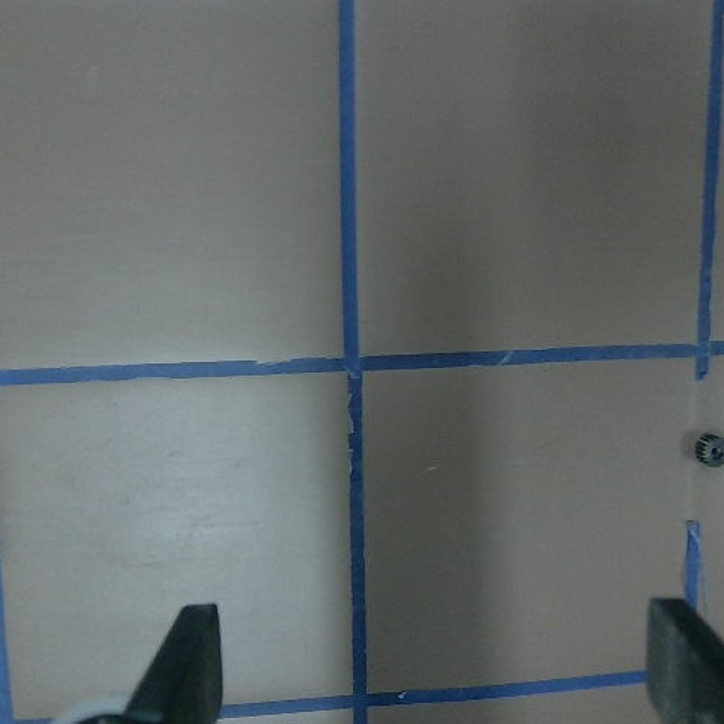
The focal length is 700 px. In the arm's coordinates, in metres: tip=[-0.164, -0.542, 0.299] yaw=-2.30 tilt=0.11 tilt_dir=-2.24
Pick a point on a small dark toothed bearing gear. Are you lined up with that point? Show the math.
Small dark toothed bearing gear: at (711, 445)
Where the gripper would land: (344, 407)
Offset right in the picture ≈ 0.255 m
Offset up in the picture ≈ -0.033 m
Picture right, in the arm's axes = (cos(yaw), sin(yaw)) = (cos(-2.30), sin(-2.30)) = (-0.666, -0.746)
Picture up, in the arm's axes = (-sin(yaw), cos(yaw)) = (0.746, -0.666)
Move = offset right × picture right + offset up × picture up = 0.255 × (-0.666, -0.746) + (-0.033) × (0.746, -0.666) = (-0.194, -0.168) m
New position = tip + move = (-0.164, -0.542) + (-0.194, -0.168) = (-0.358, -0.710) m
Length of the move = √((-0.194)² + (-0.168)²) = 0.257 m
Lined up (within 0.02 m)? 0.257 ≥ 0.02, so no
